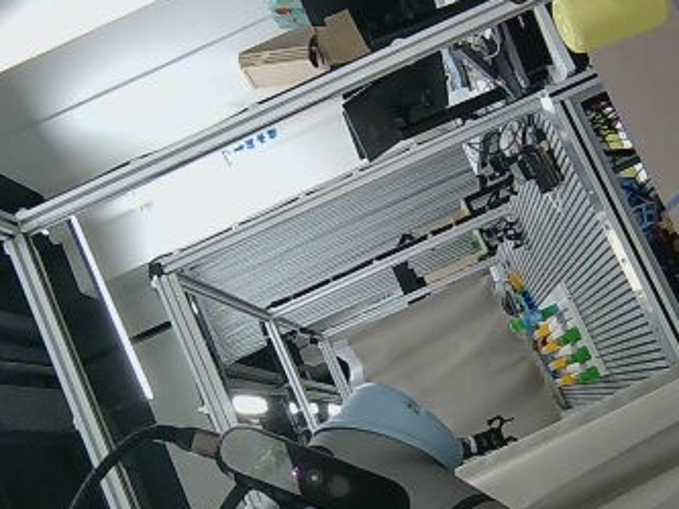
[request] Check if the surface at (663, 104) is closer to camera than the surface at (651, 459).
[reply] yes
[request] How do the surface at (398, 49) and the surface at (380, 400) compare, which is closer to the camera?
[reply] the surface at (380, 400)
[request] How far is the surface at (423, 477) from me, looking through this camera? Report lengths in m.
[reply] about 0.52 metres
[request] Tell me the distance from the viewpoint to the surface at (606, 446). Report lengths in m.
[reply] about 1.87 metres
